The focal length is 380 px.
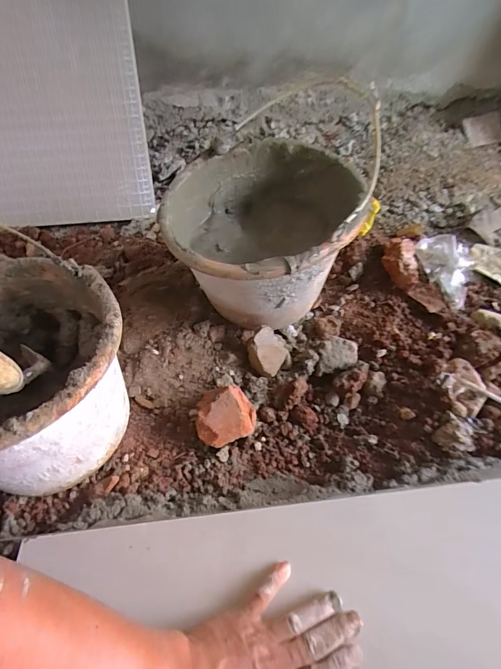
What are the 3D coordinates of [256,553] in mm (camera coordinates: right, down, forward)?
(6, 222, 382)

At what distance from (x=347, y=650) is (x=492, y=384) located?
0.395 m

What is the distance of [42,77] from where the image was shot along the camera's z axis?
72.7 centimetres

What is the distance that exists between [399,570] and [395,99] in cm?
103.6

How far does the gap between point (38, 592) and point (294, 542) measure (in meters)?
0.243

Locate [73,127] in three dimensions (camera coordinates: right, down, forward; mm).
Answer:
(-354, -413, 755)

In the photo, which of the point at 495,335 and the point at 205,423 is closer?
the point at 205,423

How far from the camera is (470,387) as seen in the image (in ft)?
1.645

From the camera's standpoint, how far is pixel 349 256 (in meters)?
0.699

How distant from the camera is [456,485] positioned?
1.347 feet

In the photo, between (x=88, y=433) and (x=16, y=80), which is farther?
(x=16, y=80)

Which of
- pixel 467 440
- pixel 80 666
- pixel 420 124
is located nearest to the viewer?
pixel 80 666

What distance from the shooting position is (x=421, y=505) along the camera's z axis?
1.291 feet

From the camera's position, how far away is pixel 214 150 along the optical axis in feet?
1.755

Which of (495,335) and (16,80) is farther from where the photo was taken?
(16,80)

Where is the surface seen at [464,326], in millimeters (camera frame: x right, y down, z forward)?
(346, -13, 610)

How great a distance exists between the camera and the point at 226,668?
28.9 centimetres

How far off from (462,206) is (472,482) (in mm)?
610

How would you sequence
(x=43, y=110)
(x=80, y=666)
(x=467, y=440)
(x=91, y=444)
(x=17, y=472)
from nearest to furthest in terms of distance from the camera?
(x=80, y=666) → (x=17, y=472) → (x=91, y=444) → (x=467, y=440) → (x=43, y=110)

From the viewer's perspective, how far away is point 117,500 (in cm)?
43.3

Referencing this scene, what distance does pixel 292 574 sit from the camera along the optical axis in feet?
1.208

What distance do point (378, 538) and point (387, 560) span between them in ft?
0.065

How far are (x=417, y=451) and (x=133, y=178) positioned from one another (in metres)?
0.758
